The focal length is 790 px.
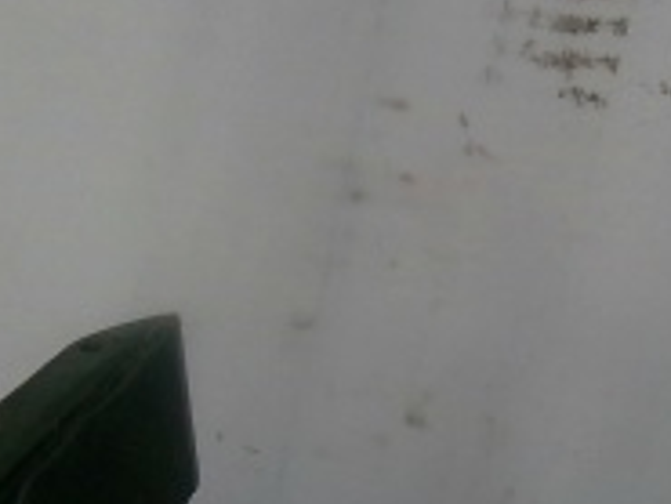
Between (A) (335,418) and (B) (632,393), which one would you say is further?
(A) (335,418)

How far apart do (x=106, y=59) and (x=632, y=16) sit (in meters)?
0.171

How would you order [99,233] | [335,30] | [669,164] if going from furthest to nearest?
[99,233] → [335,30] → [669,164]

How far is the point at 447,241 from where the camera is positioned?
0.252 metres

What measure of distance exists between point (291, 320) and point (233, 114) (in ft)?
0.231

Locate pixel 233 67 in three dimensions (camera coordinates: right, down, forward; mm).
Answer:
(-32, -60, 268)

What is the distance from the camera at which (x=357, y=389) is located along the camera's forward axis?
0.262m

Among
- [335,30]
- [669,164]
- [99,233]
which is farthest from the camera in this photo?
[99,233]

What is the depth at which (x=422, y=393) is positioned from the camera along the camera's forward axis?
25.7 centimetres

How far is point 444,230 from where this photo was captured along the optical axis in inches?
9.94

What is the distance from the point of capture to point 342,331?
263mm

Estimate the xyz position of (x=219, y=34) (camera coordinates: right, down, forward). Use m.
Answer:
(-0.036, -0.070, 0.268)

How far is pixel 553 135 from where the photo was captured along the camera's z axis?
24.3cm

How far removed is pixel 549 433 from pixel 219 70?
0.526ft

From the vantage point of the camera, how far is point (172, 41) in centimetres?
27.2

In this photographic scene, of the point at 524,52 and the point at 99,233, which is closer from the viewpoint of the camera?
the point at 524,52

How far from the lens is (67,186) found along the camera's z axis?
11.22 inches

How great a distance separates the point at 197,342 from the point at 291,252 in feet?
0.151

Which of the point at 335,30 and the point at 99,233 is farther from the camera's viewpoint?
the point at 99,233

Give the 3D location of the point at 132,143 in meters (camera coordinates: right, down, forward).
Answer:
(-0.067, -0.036, 0.278)

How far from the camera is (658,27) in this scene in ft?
0.767

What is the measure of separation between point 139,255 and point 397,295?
9.0cm

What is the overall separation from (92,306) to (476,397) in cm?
13.6
